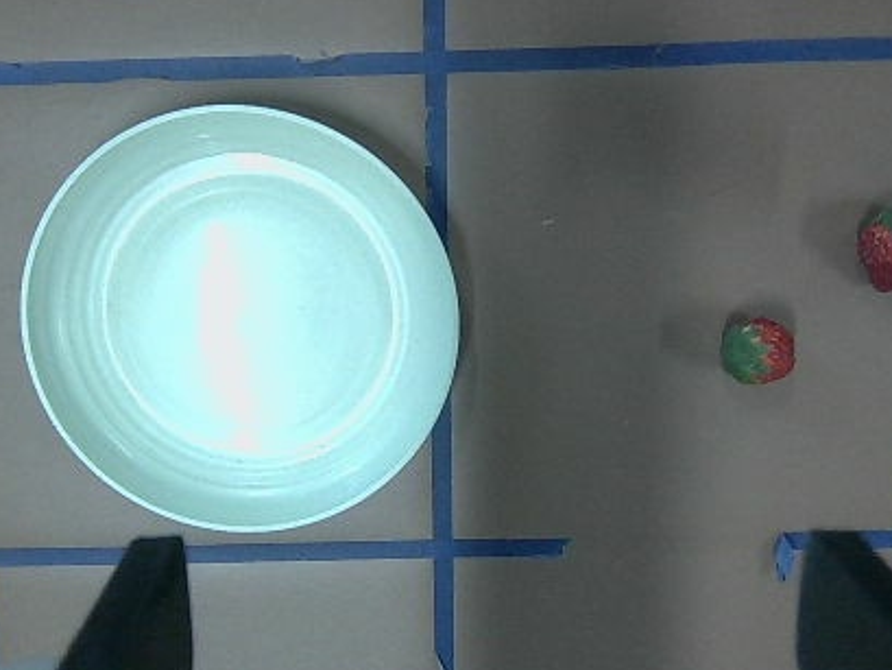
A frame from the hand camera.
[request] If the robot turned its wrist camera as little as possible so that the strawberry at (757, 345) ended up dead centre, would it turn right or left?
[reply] right
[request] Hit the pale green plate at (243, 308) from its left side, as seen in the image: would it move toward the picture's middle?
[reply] yes
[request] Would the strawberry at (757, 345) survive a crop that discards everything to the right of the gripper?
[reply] no
